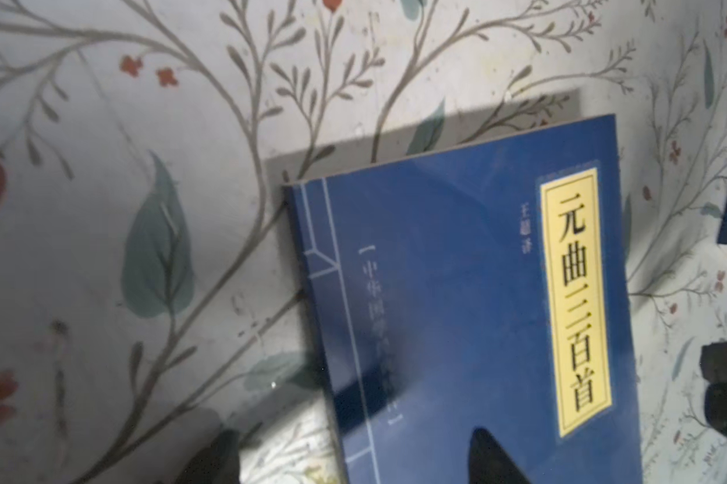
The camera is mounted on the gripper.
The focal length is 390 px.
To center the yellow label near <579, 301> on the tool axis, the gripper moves 0.080 m right and 0.004 m up.
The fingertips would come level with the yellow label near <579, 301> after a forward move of 0.049 m.
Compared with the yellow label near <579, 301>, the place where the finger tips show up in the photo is lower.
